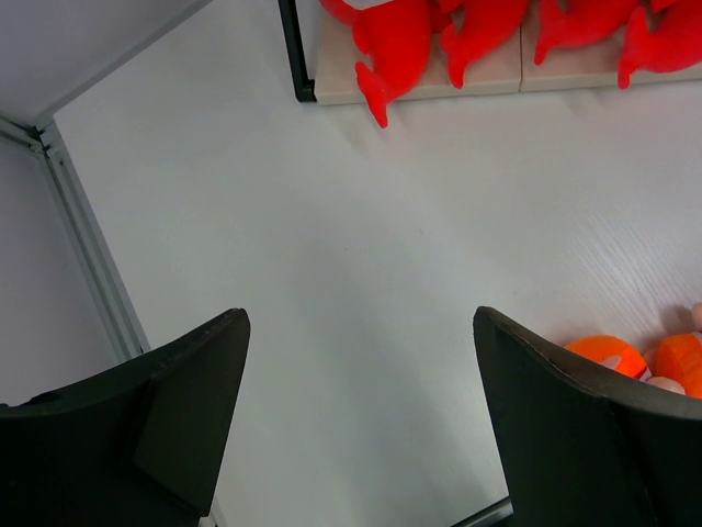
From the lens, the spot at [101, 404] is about 68 mm away.
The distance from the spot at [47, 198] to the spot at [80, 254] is 108 mm.
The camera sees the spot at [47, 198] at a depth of 609 mm.
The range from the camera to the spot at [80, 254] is 581 mm.
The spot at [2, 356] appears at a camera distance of 430 mm.
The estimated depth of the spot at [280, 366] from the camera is 483 mm.
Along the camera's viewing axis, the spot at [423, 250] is 470 mm out.
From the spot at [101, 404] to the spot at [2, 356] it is 486 mm.
